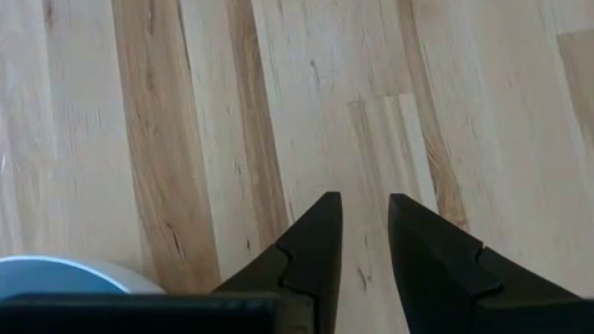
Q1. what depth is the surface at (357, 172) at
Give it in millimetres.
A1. 239 mm

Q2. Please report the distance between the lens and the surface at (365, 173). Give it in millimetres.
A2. 239 mm

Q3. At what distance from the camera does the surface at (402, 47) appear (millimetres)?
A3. 243 mm

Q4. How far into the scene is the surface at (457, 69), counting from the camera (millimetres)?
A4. 238 mm

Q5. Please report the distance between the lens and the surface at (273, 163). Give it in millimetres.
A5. 244 mm

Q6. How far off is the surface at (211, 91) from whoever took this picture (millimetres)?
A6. 251 mm

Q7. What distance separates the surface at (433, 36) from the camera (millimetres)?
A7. 241 mm

